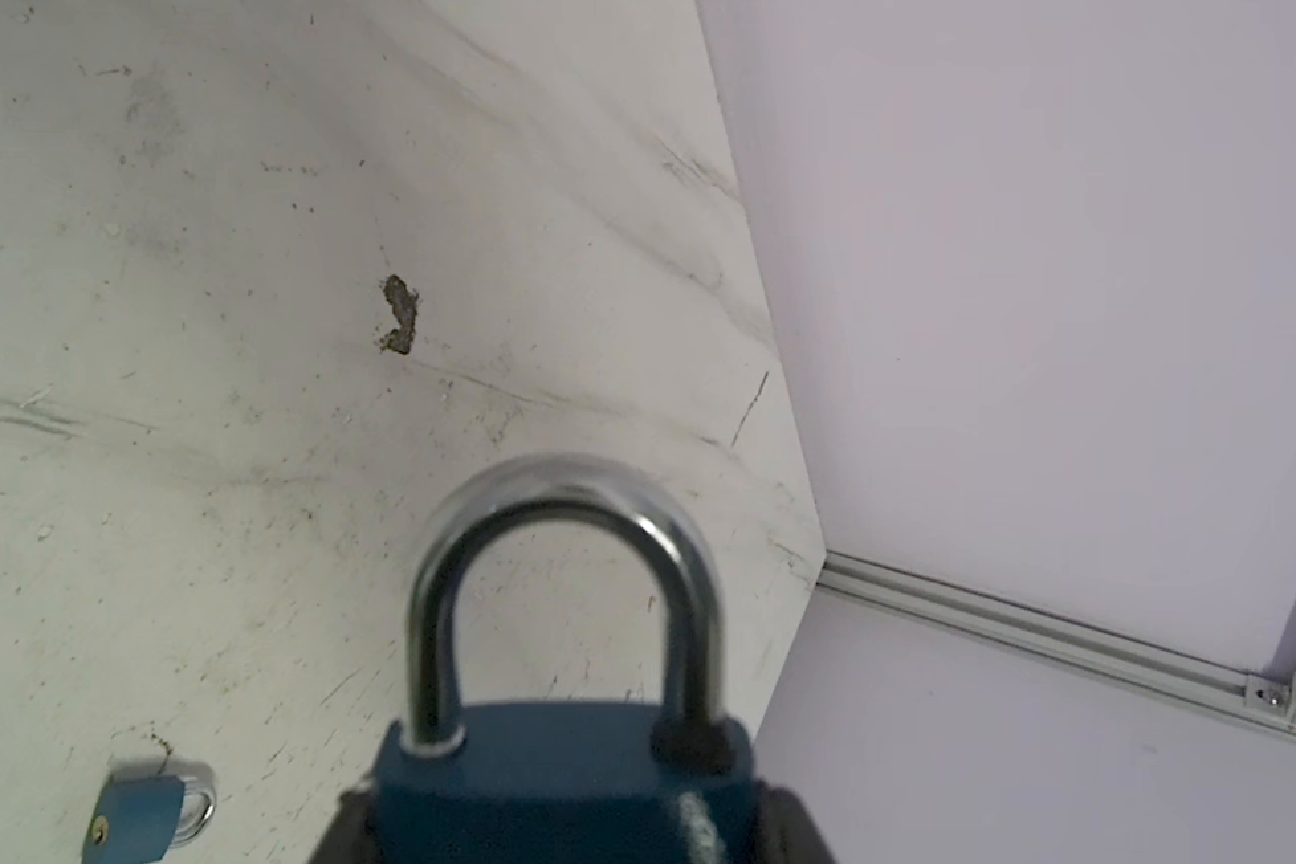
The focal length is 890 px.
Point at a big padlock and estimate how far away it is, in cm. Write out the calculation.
Pixel: (565, 819)
Edges: (374, 783), (754, 783)
Size in the image = 754 − 374 = 380 px
True size ≈ 3.6 cm
Distance from the camera = focal length × true size ÷ size in the image = 890 × 3.6 ÷ 380 = 8.4 cm
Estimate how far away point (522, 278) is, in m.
0.42
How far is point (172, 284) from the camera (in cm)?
28.0
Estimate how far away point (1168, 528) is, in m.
0.66
